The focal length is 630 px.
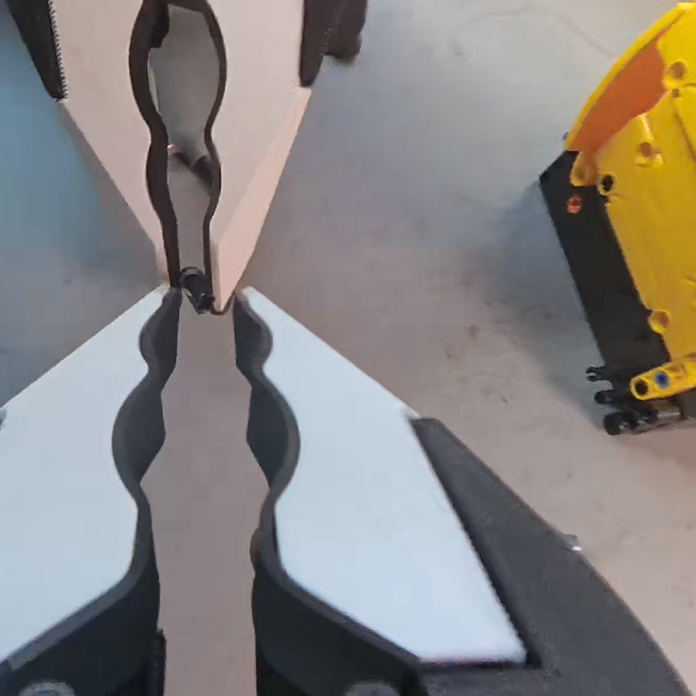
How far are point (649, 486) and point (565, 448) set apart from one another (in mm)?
30

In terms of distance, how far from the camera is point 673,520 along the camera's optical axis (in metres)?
0.233

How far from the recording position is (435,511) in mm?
84

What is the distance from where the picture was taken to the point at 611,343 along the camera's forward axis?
24.2cm

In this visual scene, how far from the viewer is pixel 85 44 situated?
0.477 ft

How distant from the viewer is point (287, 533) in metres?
0.076

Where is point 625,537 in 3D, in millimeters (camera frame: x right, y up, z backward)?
(84, -61, -225)

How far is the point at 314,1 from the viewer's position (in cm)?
15.0

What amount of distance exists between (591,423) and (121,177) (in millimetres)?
176

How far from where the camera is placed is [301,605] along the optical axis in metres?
0.069

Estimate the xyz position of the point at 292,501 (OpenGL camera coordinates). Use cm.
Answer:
(-0.8, -2.0, -8.1)

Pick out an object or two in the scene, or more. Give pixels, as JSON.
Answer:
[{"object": "pin", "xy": [197, 289]}]

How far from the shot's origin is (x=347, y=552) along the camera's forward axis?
0.076m
